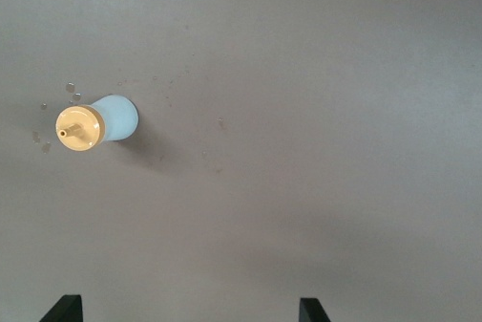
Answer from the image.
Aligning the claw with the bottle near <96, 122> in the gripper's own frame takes 13 cm to the left and 8 cm up.
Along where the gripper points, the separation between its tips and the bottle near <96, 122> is 28 cm.
